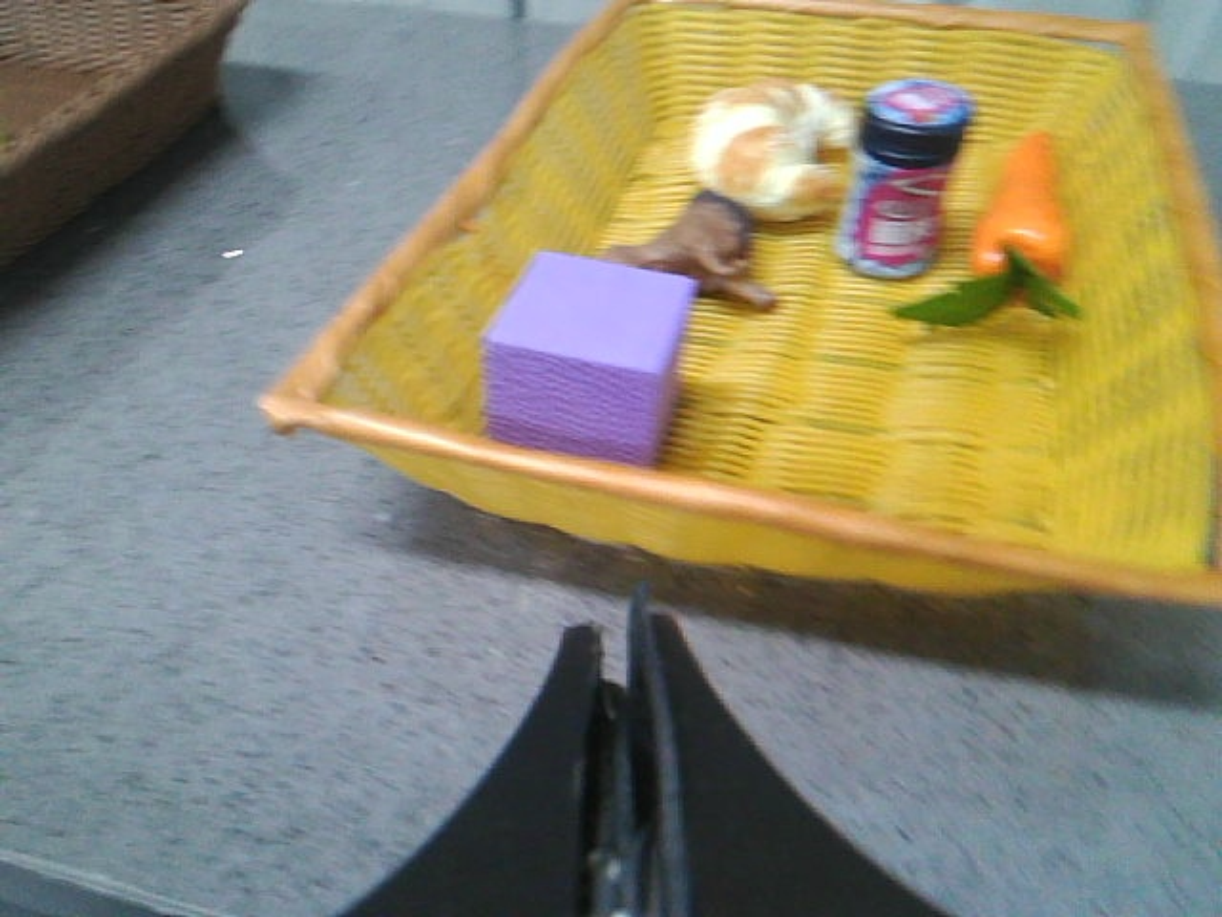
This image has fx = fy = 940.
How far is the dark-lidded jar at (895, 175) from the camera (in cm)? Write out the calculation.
Actual span: about 3.9 cm
Endpoints: (856, 166), (943, 188)
Span in the image = sqrt((943 - 856)^2 + (188 - 166)^2) = 90 px
Depth = focal length * actual span / span in the image = 940 * 3.9 / 90 = 40.7 cm
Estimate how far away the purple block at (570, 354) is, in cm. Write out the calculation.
Actual span: about 6.4 cm
Endpoints: (483, 338), (675, 374)
Span in the image = sqrt((675 - 483)^2 + (374 - 338)^2) = 195 px
Depth = focal length * actual span / span in the image = 940 * 6.4 / 195 = 30.9 cm
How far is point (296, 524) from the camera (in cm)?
35.0
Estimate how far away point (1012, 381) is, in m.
0.395
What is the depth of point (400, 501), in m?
0.358
